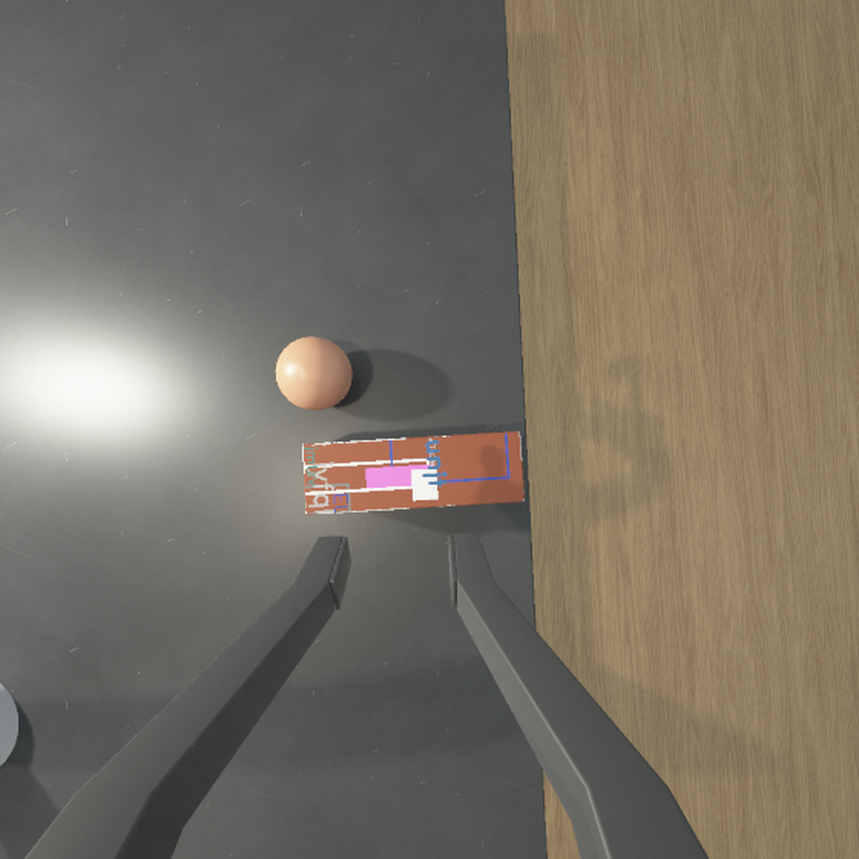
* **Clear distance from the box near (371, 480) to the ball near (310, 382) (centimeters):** 3 centimeters
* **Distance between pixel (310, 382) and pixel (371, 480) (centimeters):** 8 centimeters
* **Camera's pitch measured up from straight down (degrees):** 2°
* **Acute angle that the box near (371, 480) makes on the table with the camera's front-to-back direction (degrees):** 88°
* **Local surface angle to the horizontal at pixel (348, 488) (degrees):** 0°
